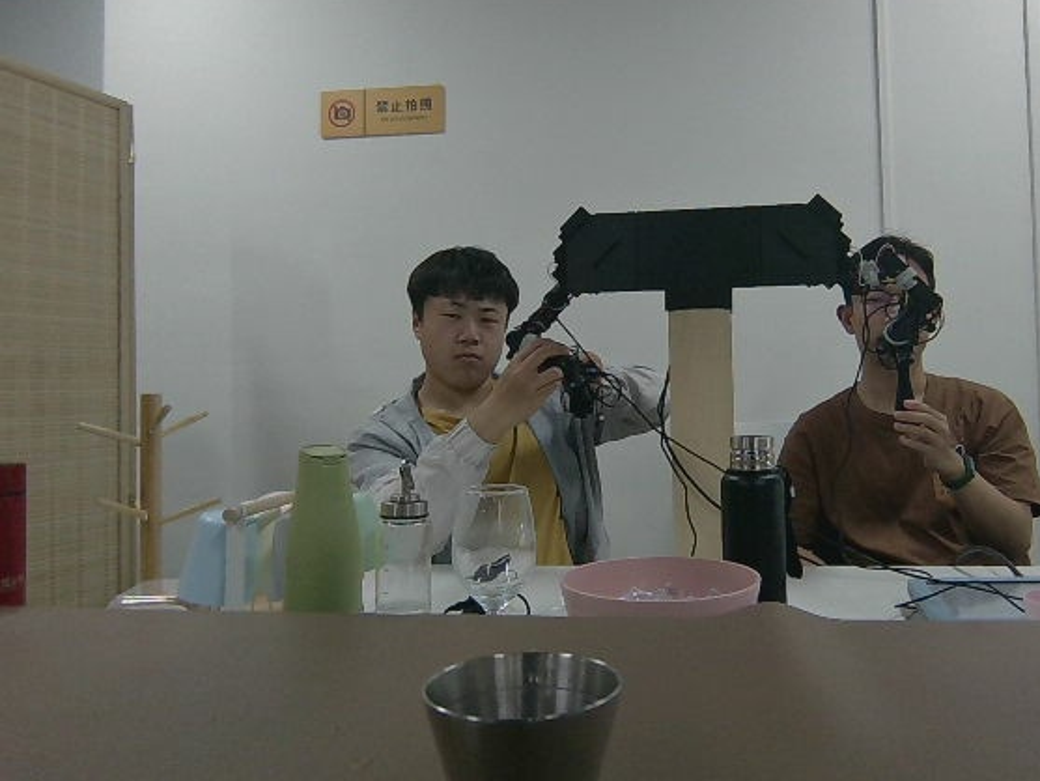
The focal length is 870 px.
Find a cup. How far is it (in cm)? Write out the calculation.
Position in the image: (542, 750)
Edges: (432, 724), (611, 724)
Apparent span = 611 − 432 = 179 px
Real span ≈ 4.0 cm
Distance from the camera = focal length × real span / apparent span = 870 × 4.0 / 179 = 19.4 cm
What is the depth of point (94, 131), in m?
1.86
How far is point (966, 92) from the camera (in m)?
2.53
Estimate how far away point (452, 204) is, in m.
2.68
